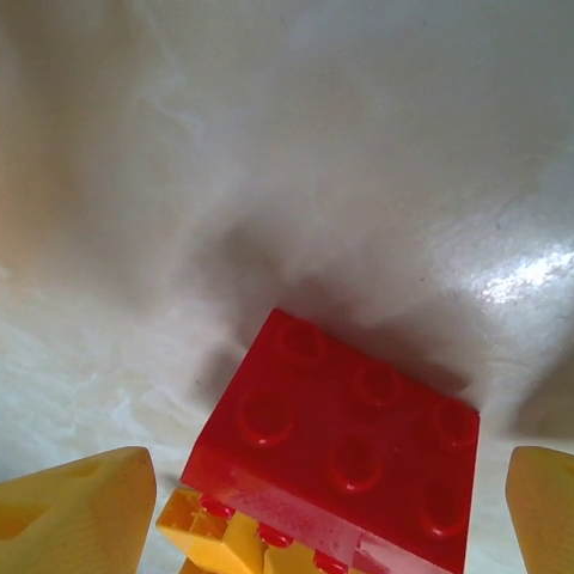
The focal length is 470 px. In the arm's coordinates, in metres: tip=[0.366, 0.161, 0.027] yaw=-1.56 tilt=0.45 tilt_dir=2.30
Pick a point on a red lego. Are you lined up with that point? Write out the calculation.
Red lego: pixel (325, 445)
Going straight down, the gripper lands at: (331, 469)
Offset right in the picture ~ 0.001 m
Offset up in the picture ~ 0.019 m
Picture right, in the arm's axes = (cos(yaw), sin(yaw)) = (cos(-1.56), sin(-1.56)) = (0.011, -1.000)
Picture up, in the arm's axes = (-sin(yaw), cos(yaw)) = (1.000, 0.011)
Move = offset right * picture right + offset up * picture up = 0.001 * (0.011, -1.000) + 0.019 * (1.000, 0.011) = (0.019, -0.001) m
New position = tip + move = (0.366, 0.161) + (0.019, -0.001) = (0.385, 0.160) m
Length of the move = sqrt(0.019**2 + (-0.001)**2) = 0.019 m
Lined up (within 0.02 m)? 0.019 < 0.02, so yes
